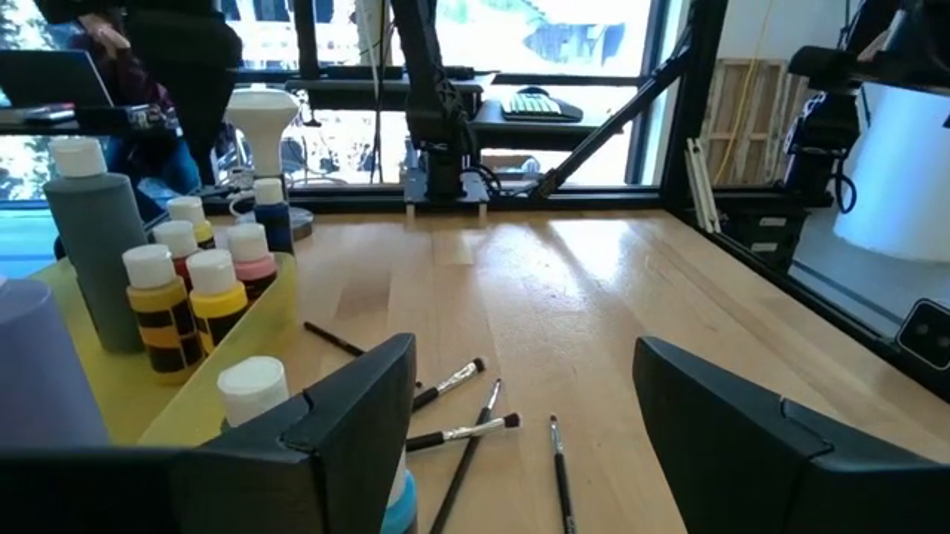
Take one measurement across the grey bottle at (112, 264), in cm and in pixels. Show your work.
Real span ≈ 16.3 cm
Edges: (71, 138), (141, 349)
Span in the image = √((141 − 71)² + (349 − 138)²) = 222 px
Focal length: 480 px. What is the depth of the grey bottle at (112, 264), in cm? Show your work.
Distance = focal length × real span / span in the image = 480 × 16.3 / 222 = 35.2 cm
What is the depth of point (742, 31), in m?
3.066
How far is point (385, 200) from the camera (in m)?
0.721
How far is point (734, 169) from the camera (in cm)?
349.1
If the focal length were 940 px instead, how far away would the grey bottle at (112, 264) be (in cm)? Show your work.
Distance = focal length × real span / span in the image = 940 × 16.3 / 222 = 69.0 cm
